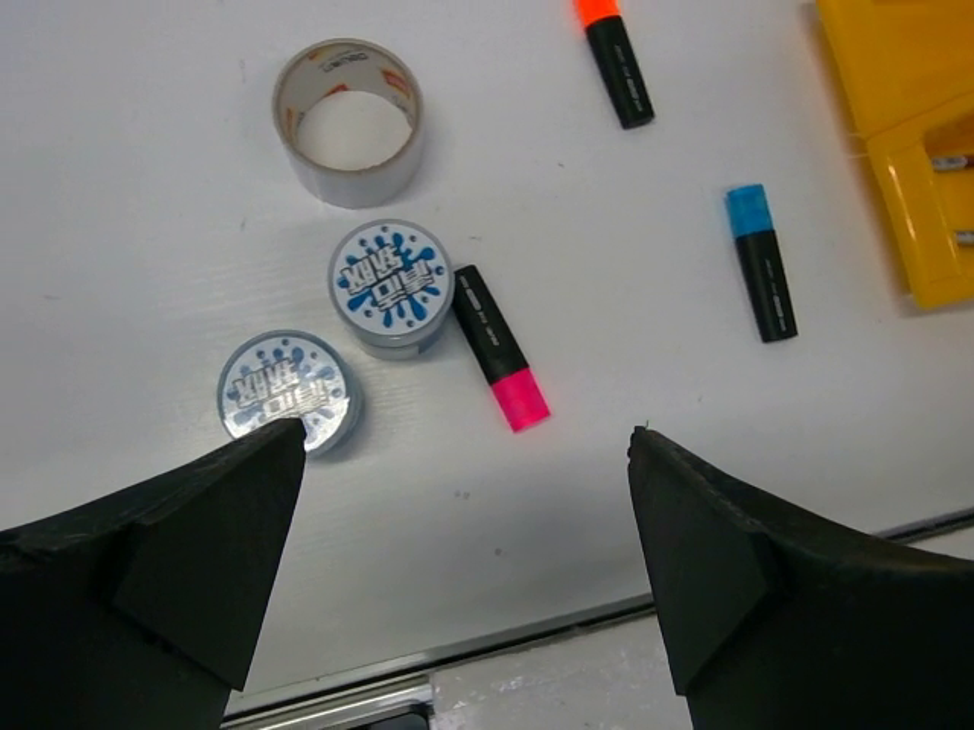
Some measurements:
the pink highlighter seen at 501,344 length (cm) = 11
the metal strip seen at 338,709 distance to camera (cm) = 33
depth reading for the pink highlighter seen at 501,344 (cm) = 36
